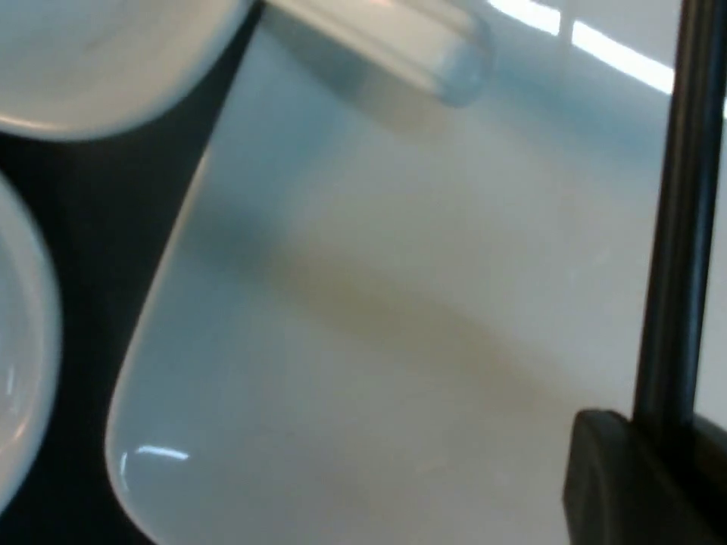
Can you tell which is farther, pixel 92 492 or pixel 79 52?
pixel 92 492

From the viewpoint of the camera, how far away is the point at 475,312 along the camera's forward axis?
0.564ft

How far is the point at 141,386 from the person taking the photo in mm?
176

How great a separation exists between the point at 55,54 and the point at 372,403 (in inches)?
4.52

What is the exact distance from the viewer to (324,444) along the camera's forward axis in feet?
0.607

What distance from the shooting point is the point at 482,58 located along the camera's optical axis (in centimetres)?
15.0

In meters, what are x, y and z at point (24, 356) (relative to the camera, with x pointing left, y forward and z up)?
(0.090, 0.187, -0.022)

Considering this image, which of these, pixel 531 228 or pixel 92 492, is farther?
pixel 92 492

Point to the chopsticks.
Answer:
(680, 228)

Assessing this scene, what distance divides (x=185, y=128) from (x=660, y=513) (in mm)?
138

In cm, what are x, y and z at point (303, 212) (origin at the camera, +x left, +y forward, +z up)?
(1.5, 17.2, 1.5)

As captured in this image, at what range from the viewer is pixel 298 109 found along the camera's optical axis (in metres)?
0.165

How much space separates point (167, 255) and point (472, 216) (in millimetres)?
76

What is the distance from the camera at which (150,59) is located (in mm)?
155

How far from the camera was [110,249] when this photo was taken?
7.24 inches

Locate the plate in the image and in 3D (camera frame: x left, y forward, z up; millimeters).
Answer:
(378, 303), at (-4, 175, -8)

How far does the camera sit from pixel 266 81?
0.533 ft

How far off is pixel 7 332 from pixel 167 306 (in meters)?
0.050

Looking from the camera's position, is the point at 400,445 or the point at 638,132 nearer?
the point at 638,132
